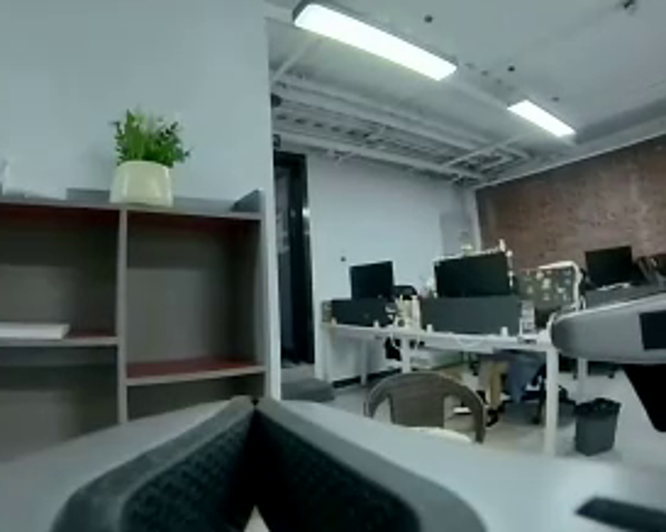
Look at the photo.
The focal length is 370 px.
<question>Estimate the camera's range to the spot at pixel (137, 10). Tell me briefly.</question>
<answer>The depth of the spot at pixel (137, 10) is 633 mm.</answer>
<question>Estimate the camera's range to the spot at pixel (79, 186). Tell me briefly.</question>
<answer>The depth of the spot at pixel (79, 186) is 556 mm.</answer>
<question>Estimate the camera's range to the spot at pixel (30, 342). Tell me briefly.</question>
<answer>The depth of the spot at pixel (30, 342) is 405 mm.</answer>
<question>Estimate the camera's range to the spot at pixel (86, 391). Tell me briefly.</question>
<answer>The depth of the spot at pixel (86, 391) is 546 mm.</answer>
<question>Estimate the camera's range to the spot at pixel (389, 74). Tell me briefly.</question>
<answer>The depth of the spot at pixel (389, 74) is 2890 mm.</answer>
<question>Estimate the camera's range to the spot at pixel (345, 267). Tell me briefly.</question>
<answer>The depth of the spot at pixel (345, 267) is 4208 mm.</answer>
